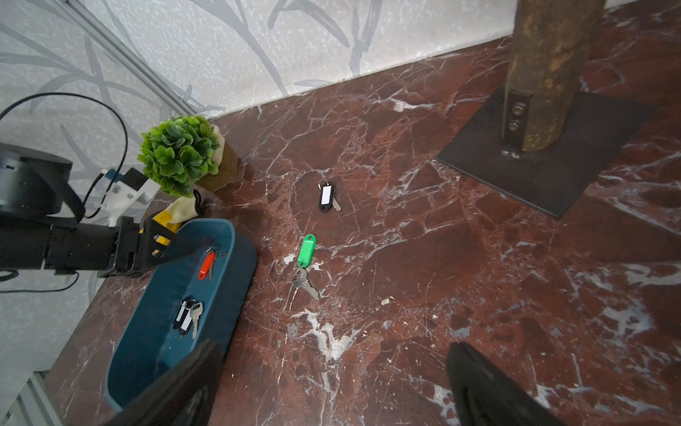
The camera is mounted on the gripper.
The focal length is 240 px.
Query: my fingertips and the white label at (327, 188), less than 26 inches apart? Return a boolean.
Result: true
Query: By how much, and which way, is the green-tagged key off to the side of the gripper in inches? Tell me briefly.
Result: Something like 1.4 inches left.
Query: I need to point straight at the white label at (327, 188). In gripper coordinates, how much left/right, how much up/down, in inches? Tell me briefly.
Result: It's 0.4 inches left and 1.9 inches down.
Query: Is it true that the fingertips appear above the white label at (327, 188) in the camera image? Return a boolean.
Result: False.
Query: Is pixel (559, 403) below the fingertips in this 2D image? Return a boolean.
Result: True.
